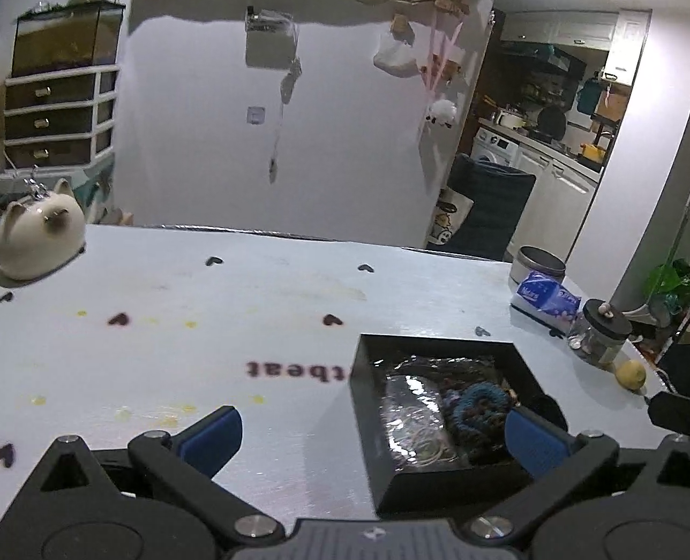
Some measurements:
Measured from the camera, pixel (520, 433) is 123 mm away.
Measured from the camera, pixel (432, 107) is 1175 mm away.
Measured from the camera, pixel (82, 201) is 935 mm away.
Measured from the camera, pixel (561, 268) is 732 mm away.
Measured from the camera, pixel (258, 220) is 1333 mm away.
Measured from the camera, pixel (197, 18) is 952 mm away.
